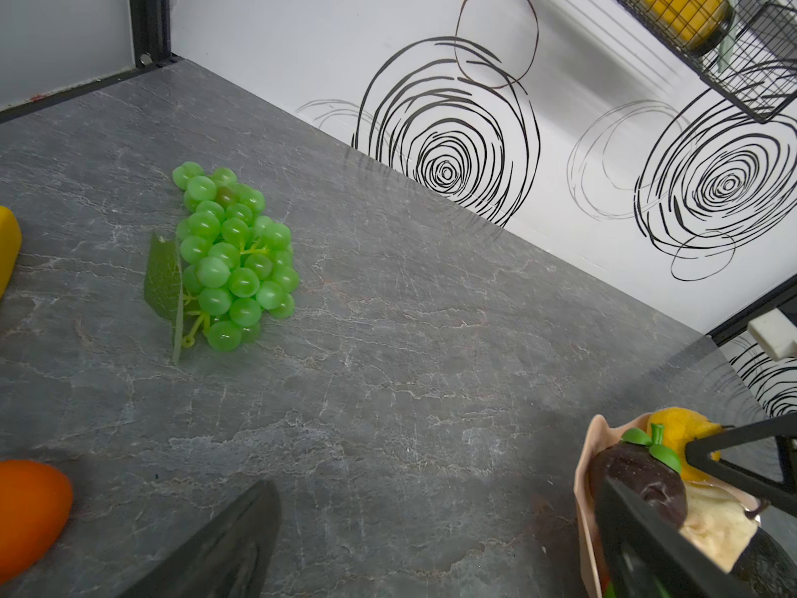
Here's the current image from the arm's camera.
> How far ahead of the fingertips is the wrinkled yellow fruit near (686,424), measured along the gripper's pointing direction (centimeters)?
I'd say 13.6 cm.
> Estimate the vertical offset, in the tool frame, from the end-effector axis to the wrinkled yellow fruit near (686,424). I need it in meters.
Move the gripper 0.113 m down.
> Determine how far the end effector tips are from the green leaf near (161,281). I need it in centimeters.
approx 20.4 cm
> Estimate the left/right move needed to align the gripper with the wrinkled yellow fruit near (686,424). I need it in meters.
0.201 m to the right or so.
